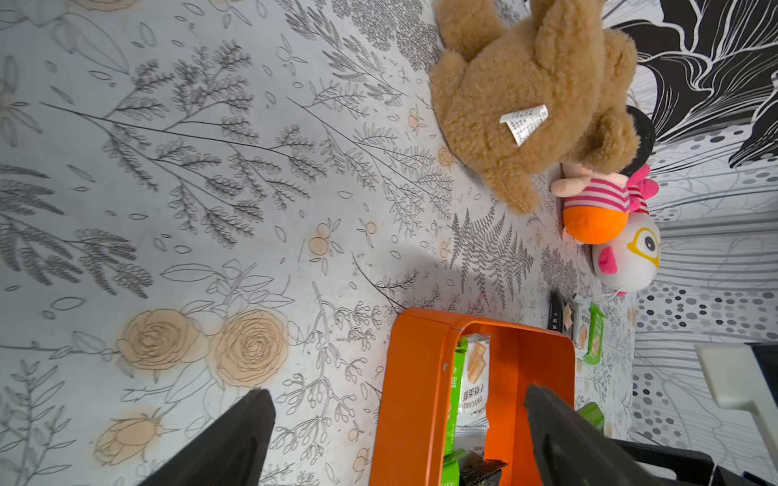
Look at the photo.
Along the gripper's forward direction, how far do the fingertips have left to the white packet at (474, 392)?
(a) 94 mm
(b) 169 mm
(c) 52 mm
a
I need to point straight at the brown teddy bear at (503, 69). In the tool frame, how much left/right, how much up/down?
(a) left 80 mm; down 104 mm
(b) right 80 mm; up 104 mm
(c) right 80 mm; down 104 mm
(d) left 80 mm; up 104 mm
b
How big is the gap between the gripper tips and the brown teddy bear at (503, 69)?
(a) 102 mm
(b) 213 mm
b
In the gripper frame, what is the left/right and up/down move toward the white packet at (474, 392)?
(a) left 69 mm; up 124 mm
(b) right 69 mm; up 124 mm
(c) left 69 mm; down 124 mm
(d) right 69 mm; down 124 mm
d
